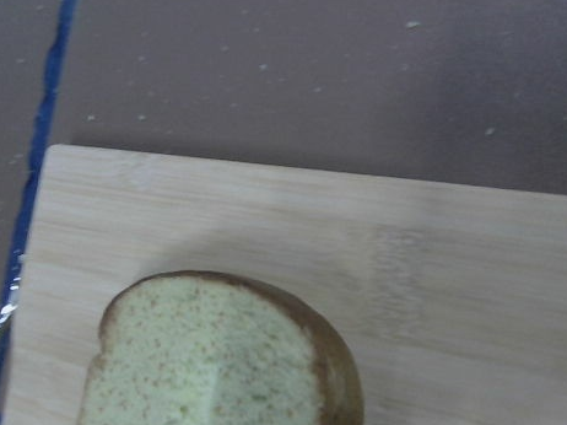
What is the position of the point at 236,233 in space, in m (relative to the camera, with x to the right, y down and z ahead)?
(-0.018, 0.008, 0.214)

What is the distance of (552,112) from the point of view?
0.197 meters

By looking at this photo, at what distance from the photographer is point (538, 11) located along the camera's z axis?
8.06 inches

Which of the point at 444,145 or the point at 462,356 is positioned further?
the point at 444,145

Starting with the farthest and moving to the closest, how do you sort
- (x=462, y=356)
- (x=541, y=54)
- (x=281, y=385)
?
(x=541, y=54)
(x=462, y=356)
(x=281, y=385)

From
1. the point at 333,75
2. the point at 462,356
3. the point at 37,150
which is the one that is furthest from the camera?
the point at 37,150

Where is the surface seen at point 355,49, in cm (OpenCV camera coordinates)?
(2.8, -6.4, 22.8)

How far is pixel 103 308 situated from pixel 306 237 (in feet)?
0.302

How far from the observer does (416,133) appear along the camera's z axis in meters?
0.213

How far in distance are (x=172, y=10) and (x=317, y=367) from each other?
0.186 meters

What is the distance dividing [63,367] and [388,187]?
6.00 inches

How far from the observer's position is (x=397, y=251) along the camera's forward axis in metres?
0.192

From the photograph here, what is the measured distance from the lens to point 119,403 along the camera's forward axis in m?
0.175

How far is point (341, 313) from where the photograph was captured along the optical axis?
193 millimetres

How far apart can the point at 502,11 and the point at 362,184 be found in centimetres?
8.1

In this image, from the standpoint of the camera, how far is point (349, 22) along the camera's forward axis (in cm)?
23.1

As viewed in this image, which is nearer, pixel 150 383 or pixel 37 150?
pixel 150 383

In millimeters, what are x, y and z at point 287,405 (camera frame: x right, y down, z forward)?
(1, 52, 150)

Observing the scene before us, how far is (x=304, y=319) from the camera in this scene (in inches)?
6.13

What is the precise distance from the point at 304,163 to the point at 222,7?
0.083 m

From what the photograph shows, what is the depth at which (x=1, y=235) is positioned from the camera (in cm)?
27.8

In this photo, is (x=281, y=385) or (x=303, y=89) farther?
(x=303, y=89)

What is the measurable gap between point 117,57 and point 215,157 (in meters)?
0.076
